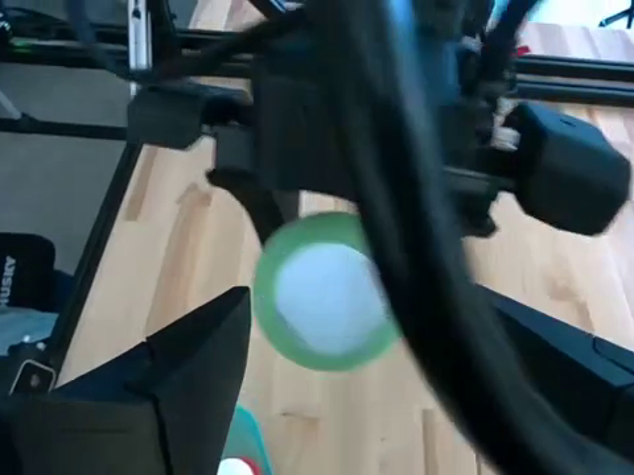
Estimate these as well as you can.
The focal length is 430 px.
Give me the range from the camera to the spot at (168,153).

about 515 mm

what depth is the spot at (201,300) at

about 420 mm

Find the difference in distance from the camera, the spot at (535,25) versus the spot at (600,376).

about 610 mm

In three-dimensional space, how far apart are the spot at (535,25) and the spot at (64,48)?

about 707 mm

